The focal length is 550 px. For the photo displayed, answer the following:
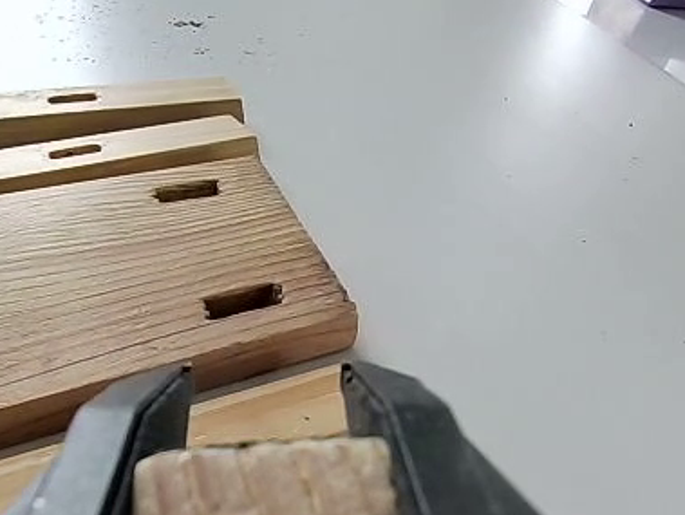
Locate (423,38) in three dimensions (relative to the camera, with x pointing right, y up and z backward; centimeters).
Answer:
(7.1, 19.3, -54.5)

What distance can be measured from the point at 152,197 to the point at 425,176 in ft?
0.601

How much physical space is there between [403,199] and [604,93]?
0.255 meters

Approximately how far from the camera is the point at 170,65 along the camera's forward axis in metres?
0.441

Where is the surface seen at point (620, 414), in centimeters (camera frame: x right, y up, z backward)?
(13.0, -7.4, -26.5)

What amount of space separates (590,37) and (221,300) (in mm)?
515

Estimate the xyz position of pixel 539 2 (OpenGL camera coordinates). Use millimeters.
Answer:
(202, 261, -652)

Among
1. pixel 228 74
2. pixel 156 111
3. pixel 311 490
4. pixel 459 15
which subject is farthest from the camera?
pixel 459 15

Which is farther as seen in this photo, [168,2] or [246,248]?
[168,2]

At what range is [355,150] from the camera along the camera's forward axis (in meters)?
0.395

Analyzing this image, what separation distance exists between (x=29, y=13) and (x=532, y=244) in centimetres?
43.9

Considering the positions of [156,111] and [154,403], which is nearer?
[154,403]

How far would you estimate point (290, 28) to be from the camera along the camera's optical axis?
52.0 cm

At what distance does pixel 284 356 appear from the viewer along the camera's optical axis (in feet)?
0.795

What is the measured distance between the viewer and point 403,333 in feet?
0.915

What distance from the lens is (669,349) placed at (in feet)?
0.994

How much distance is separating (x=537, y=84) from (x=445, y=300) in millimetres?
288

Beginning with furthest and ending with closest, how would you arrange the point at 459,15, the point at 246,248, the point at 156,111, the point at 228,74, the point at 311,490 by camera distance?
the point at 459,15 > the point at 228,74 > the point at 156,111 > the point at 246,248 > the point at 311,490

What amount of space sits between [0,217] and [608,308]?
320mm

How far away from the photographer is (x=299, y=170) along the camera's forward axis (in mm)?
369

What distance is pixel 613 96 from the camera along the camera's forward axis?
0.516 meters

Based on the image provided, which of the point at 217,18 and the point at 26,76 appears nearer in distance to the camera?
the point at 26,76

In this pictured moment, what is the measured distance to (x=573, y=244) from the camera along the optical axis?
35.6cm
